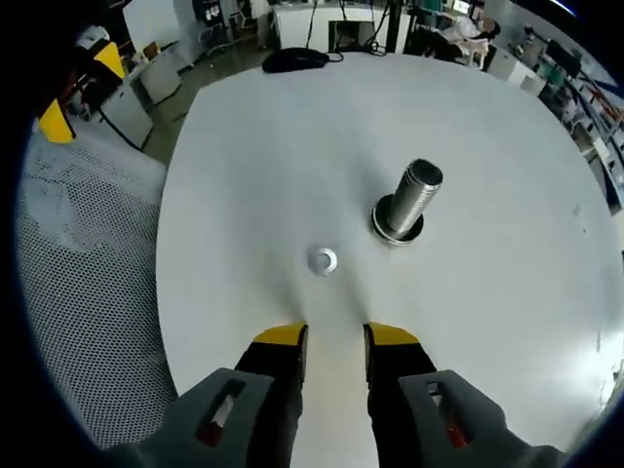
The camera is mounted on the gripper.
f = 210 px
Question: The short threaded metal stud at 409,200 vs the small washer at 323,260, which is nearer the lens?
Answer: The short threaded metal stud sits closer.

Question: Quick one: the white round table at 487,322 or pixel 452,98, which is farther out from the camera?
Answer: Pixel 452,98, it's more distant.

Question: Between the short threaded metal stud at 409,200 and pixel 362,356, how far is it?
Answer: I get 10.0 cm.

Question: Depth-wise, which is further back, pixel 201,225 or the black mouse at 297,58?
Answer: The black mouse at 297,58 lies farther out.

